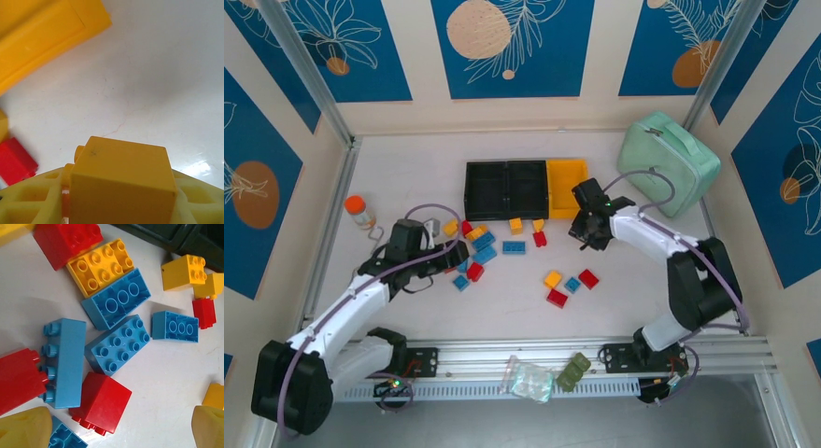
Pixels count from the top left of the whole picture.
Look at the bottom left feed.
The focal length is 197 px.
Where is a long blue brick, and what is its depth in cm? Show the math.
Location: (65, 360)
Opposite edges: (58, 409), (65, 318)
Size in pixels = sqrt((65 - 58)^2 + (409 - 318)^2) = 91 px
Real size: about 6.3 cm
Depth = focal length * real size / size in pixels = 197 * 6.3 / 91 = 13.6 cm
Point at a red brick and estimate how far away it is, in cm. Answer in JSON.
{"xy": [102, 401], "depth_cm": 15.5}
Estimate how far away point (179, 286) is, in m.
0.230
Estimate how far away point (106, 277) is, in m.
0.173
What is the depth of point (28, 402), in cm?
15.2
